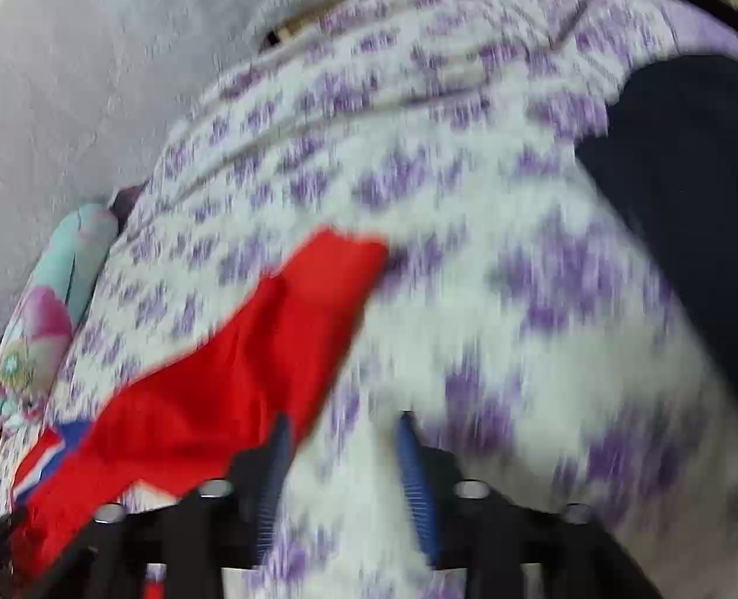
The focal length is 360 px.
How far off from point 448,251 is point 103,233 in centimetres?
68.2

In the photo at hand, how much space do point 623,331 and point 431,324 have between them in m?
0.093

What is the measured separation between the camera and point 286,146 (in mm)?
376

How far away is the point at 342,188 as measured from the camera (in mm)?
287

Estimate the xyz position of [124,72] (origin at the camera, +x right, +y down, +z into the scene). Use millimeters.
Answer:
(-380, -382, 395)

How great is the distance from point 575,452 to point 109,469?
12.20 inches

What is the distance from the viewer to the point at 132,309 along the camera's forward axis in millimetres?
395

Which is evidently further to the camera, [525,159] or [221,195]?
[221,195]

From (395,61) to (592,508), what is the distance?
15.49 inches

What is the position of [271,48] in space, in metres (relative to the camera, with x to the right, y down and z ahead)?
(-0.130, -0.363, 0.411)

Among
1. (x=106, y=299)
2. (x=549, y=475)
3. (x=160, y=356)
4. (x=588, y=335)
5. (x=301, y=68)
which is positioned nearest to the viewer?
(x=549, y=475)

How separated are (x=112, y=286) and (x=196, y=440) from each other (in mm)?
459

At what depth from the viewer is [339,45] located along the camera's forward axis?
0.360 meters

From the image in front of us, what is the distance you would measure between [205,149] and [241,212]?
0.145 m

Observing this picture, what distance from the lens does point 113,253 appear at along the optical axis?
1.823 ft

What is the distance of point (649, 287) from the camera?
12.8 cm

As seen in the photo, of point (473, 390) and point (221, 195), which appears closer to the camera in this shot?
point (473, 390)

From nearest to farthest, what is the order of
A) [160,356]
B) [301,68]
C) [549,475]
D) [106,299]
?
[549,475] → [160,356] → [301,68] → [106,299]

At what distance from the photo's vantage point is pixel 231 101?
0.408 m

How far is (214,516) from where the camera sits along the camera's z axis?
6.4cm

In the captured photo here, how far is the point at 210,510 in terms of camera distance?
6.3 centimetres

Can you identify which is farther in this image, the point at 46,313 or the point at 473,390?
the point at 46,313

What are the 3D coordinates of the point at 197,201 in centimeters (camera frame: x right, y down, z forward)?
(-22.7, -13.7, 43.7)
